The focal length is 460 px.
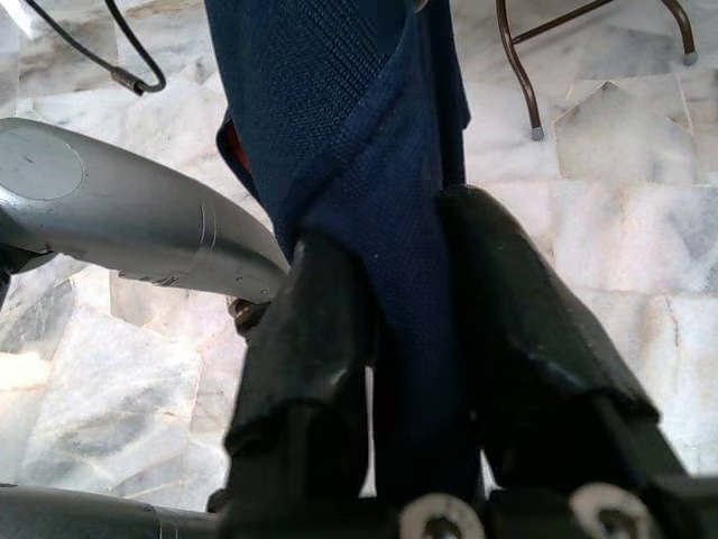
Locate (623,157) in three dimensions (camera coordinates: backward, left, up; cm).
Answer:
(-100.6, -58.7, 23.5)

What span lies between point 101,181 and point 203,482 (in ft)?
2.339

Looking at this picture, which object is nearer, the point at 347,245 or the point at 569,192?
the point at 347,245

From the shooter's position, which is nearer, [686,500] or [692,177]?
[686,500]

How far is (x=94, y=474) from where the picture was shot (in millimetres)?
854

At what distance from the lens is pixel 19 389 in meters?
0.944

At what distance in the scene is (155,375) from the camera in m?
0.921

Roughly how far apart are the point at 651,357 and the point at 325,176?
935mm

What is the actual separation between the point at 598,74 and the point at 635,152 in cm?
25.1

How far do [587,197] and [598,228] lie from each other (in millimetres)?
79

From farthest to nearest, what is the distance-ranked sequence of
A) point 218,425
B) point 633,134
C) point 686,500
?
point 633,134
point 218,425
point 686,500

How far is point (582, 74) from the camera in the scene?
1.132 metres

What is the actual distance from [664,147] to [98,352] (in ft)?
4.328

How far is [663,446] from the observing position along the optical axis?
0.072m

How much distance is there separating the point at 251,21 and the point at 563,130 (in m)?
1.134

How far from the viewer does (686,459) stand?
73.5 centimetres

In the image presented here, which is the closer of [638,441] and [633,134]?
[638,441]

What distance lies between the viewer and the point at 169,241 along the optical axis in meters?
0.324

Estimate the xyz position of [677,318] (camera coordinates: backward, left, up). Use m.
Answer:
(-0.839, -0.591, -0.103)

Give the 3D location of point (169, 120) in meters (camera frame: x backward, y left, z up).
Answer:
(-1.193, 0.506, 0.377)

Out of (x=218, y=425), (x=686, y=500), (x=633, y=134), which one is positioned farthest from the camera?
(x=633, y=134)

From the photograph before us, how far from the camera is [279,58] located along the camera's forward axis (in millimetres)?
74

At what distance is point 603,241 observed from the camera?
0.925 meters
